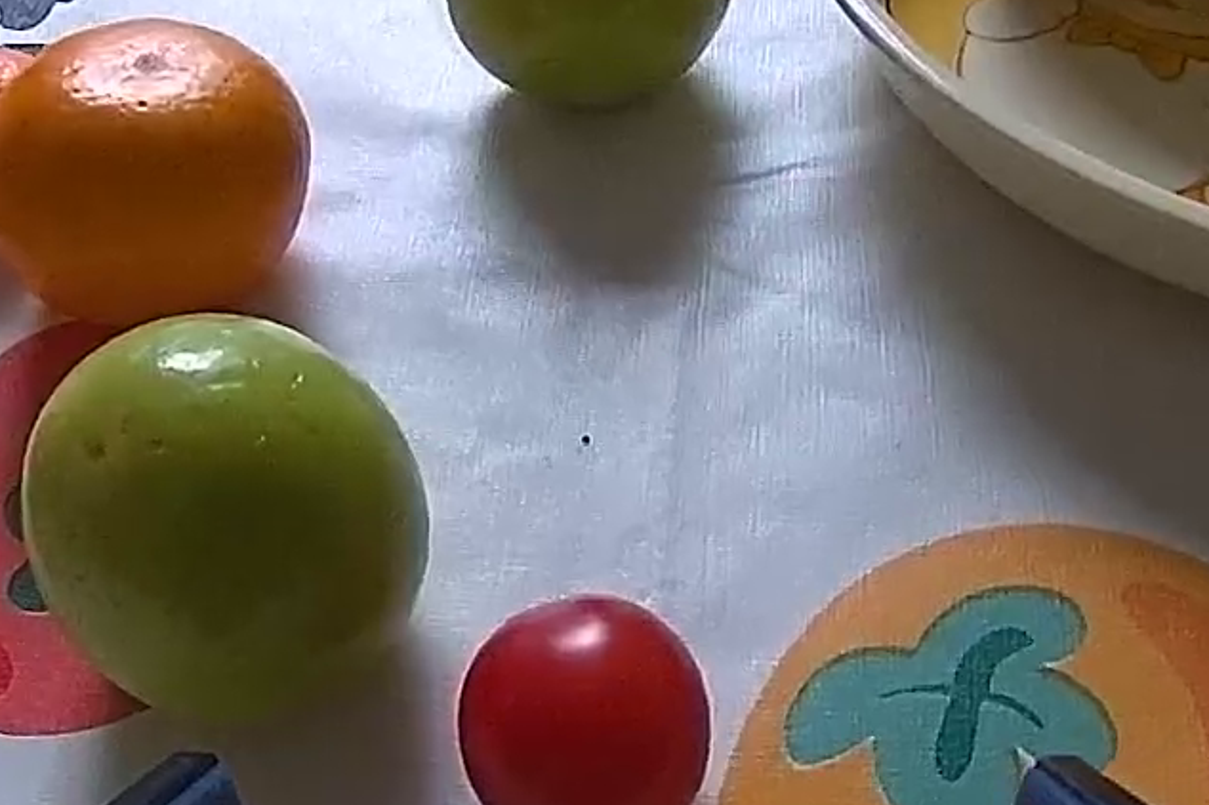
1. The green apple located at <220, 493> should sit in the middle of the final image. Adding canvas is not allowed, only trimming: which side, right or left?
right
2. If the orange located at <145, 165> were pushed directly toward the centre of the photo, which way would it move in the image, right or left?
right
